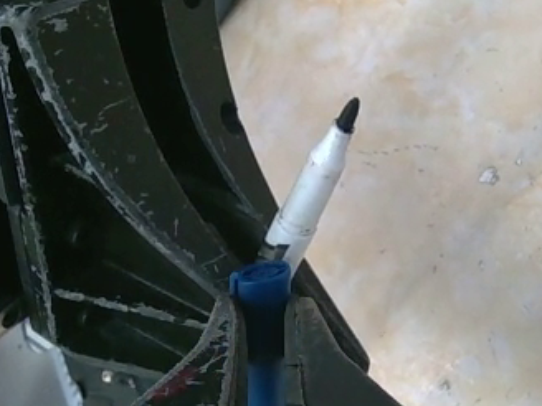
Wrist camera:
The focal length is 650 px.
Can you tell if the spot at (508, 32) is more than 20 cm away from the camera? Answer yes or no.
yes
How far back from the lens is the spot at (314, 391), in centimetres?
~8.9 cm
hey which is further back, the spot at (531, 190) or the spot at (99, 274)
the spot at (531, 190)
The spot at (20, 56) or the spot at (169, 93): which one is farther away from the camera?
the spot at (169, 93)
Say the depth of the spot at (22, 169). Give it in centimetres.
~14.3 cm
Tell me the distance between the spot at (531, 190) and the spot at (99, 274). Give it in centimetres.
~17.6 cm
